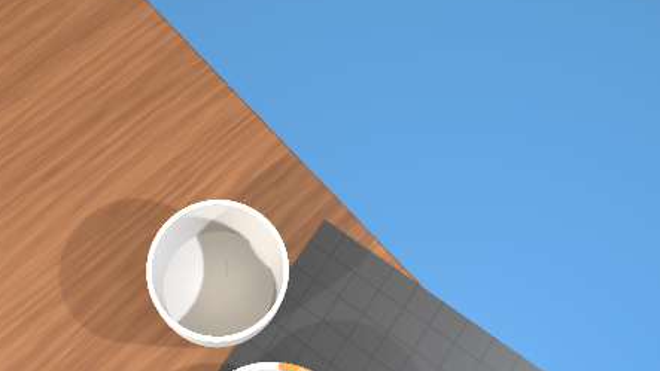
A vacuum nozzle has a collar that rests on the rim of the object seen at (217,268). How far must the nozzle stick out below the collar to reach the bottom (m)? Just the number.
0.066
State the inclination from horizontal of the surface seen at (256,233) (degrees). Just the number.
86
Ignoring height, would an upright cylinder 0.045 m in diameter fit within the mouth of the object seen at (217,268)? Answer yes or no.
yes
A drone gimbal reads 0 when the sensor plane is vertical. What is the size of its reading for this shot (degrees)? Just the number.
71
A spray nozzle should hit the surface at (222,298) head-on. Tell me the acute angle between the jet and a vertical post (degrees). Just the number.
0
